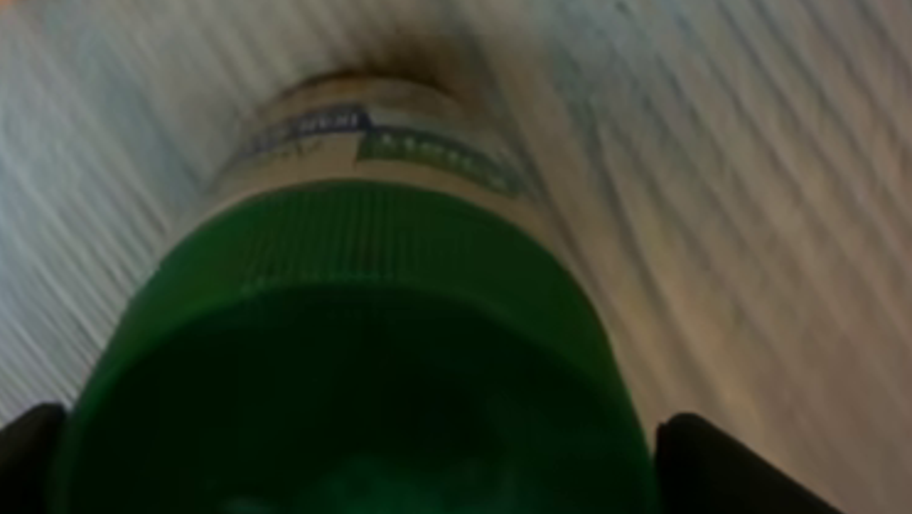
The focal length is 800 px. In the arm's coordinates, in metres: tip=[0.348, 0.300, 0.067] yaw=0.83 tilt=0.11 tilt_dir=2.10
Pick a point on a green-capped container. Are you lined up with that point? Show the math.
Green-capped container: at (355, 436)
Where the gripper would land: (387, 451)
Gap right in the image ≈ -0.004 m
Gap up in the image ≈ 0.013 m
Image right, in the arm's axes = (cos(yaw), sin(yaw)) = (cos(0.83), sin(0.83)) = (0.675, 0.738)
Image up, in the arm's axes = (-sin(yaw), cos(yaw)) = (-0.738, 0.675)
Move = gap right × image right + gap up × image up = -0.004 × (0.675, 0.738) + 0.013 × (-0.738, 0.675) = (-0.012, 0.006) m
New position = tip + move = (0.348, 0.300) + (-0.012, 0.006) = (0.336, 0.306) m
Distance to move = √((-0.012)² + 0.006²) = 0.013 m
Lined up (within 0.02 m)? 0.013 < 0.02, so yes
